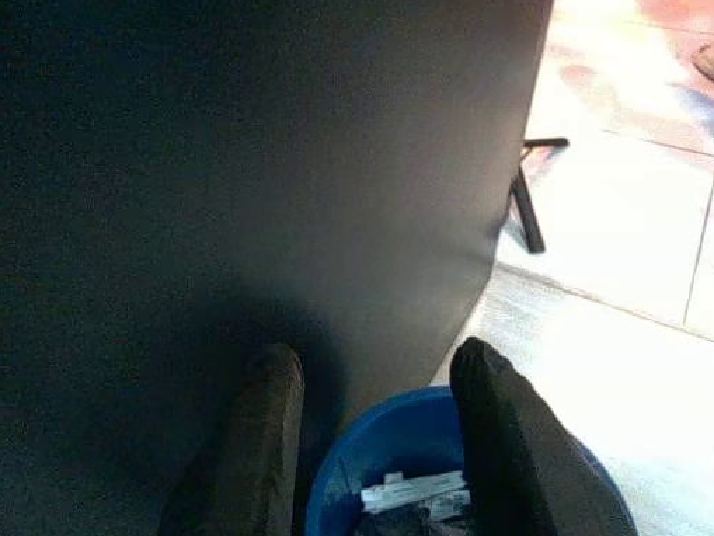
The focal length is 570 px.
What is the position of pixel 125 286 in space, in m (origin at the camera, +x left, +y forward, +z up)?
(0.080, 0.195, -0.006)

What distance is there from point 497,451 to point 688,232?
1.104 meters

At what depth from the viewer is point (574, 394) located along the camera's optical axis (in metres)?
0.818

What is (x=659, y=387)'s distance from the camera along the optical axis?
2.713 ft

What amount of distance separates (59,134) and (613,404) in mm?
822

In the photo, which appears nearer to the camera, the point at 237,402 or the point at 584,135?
the point at 237,402

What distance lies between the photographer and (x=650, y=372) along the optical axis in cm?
84.4

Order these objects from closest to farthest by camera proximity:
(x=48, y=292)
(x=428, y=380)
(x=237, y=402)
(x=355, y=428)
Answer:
(x=237, y=402) → (x=48, y=292) → (x=355, y=428) → (x=428, y=380)

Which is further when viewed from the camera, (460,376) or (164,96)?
(164,96)

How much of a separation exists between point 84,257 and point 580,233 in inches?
38.28

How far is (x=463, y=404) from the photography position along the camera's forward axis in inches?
3.69

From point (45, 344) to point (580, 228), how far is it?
991mm

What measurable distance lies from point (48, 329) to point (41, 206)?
0.133 feet

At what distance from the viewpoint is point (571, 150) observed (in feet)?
3.843

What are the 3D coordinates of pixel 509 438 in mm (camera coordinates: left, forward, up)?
(-20, 77, -23)

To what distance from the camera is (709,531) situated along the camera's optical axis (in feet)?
2.301

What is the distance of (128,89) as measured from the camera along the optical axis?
16.4cm

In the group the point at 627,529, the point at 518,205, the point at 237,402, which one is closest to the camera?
the point at 627,529

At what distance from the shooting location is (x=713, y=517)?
0.711 meters

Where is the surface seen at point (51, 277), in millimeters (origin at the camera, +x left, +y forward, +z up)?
(91, 166, -3)

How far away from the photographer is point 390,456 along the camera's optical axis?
0.614 m

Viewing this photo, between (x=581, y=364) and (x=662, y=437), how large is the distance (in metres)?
0.138
